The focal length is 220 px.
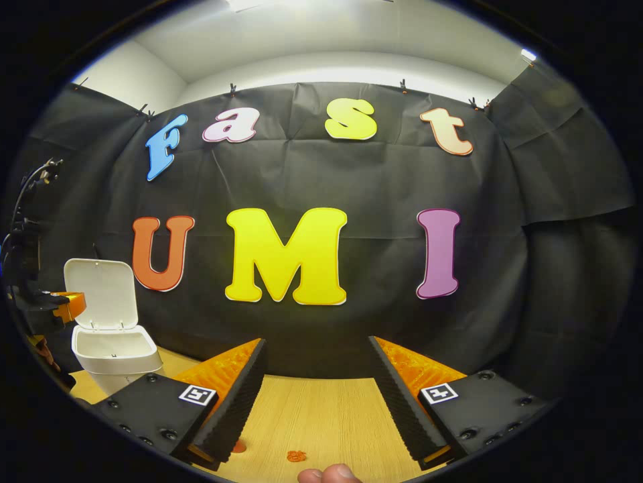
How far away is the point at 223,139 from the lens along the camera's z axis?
26.02 inches

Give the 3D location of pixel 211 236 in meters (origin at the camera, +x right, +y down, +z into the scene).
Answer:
(-0.339, -0.020, 0.603)

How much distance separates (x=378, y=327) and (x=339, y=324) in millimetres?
118

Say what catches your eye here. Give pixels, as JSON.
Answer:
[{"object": "wooden table", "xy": [317, 416]}, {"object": "white bin", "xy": [116, 352]}]

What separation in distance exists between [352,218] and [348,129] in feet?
1.34

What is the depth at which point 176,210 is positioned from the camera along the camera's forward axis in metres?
0.60

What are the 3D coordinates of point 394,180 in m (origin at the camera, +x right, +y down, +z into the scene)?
(0.234, -0.223, 0.638)

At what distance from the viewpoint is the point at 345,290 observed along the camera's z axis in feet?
1.88

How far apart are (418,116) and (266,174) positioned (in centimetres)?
70.5

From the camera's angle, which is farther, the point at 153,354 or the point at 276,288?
the point at 276,288

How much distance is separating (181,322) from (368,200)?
2.488 feet

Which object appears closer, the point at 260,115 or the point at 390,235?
the point at 390,235

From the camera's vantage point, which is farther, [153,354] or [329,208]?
[329,208]

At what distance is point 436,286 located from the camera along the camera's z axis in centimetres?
56.3

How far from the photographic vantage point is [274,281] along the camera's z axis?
0.58 metres

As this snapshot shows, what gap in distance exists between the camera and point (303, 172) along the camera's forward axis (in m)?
0.65

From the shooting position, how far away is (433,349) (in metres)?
0.57

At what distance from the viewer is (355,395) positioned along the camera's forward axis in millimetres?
512
